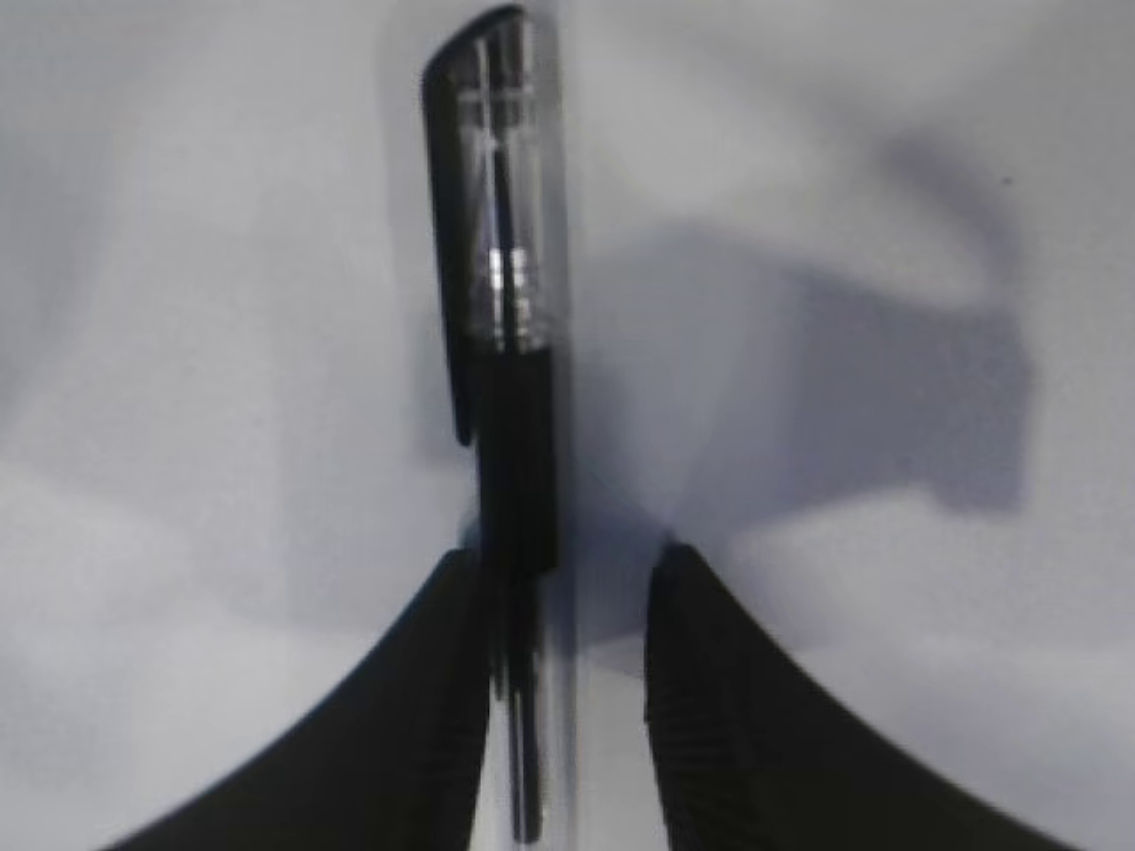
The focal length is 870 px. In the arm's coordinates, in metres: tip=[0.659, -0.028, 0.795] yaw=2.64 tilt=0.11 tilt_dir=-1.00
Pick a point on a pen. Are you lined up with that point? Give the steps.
Pen: at (516, 408)
Going straight down, the gripper lands at: (562, 574)
Gap right in the picture ≈ -0.005 m
Gap up in the picture ≈ 0.027 m
Picture right, in the arm's axes = (cos(yaw), sin(yaw)) = (cos(2.64), sin(2.64)) = (-0.877, 0.481)
Picture up, in the arm's axes = (-sin(yaw), cos(yaw)) = (-0.481, -0.877)
Move = gap right · picture right + gap up · picture up = -0.005 · (-0.877, 0.481) + 0.027 · (-0.481, -0.877) = (-0.009, -0.026) m
Target = tip + move = (0.659, -0.028) + (-0.009, -0.026) = (0.650, -0.054) m
Distance to move = √((-0.009)² + (-0.026)²) = 0.028 m
Lined up (within 0.02 m)? 0.028 ≥ 0.02, so no
